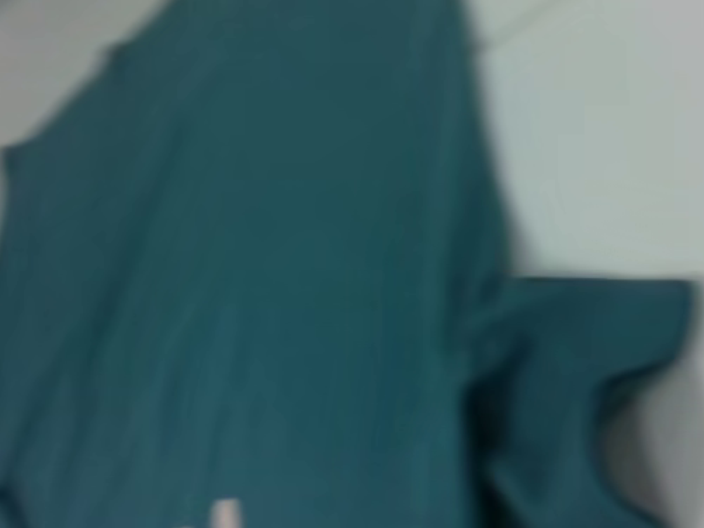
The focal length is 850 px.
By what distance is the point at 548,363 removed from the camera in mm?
337

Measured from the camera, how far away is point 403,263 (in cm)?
41.1

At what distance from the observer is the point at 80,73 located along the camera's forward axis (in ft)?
2.65

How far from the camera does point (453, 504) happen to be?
0.34 m

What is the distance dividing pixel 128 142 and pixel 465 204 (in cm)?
37.0

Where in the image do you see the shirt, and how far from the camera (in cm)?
(246, 263), 50.4 cm

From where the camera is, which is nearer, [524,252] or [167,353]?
[524,252]

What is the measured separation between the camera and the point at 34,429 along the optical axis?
1.990 feet

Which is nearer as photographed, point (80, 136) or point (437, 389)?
point (437, 389)

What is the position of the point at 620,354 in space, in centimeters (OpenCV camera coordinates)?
(9.8, 3.3, 31.7)

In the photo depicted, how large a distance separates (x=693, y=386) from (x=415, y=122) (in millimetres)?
204

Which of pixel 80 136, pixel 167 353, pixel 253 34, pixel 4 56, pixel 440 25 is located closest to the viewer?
pixel 440 25

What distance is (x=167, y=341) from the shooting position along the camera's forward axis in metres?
0.53

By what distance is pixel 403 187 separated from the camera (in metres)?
0.43

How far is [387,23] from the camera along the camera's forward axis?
49.4 centimetres

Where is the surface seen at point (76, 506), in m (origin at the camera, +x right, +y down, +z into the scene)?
(-0.172, 0.151, 0.532)

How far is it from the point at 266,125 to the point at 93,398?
0.706ft

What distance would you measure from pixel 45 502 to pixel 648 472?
0.41 m
